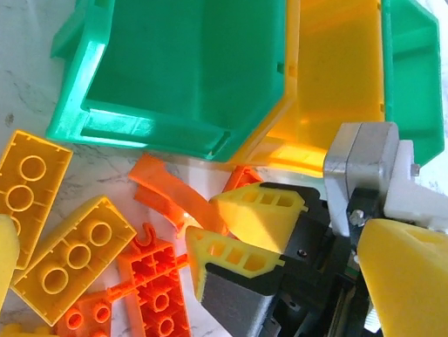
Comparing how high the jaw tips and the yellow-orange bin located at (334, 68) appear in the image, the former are lower.
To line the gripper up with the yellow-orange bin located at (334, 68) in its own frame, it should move 5.2 inches to the right and 1.3 inches down.
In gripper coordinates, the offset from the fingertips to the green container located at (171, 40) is 0.5 inches to the left, 0.1 inches up and 7.3 inches forward.
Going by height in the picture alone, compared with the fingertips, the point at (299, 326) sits lower.
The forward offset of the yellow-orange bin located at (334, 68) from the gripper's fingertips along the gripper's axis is 8.9 inches.
